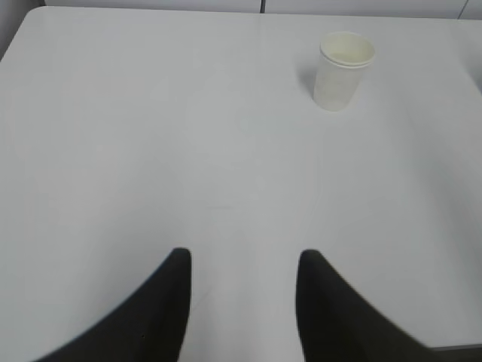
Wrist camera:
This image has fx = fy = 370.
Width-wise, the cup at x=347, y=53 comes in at 58 mm.
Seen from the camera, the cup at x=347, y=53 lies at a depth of 509 mm.
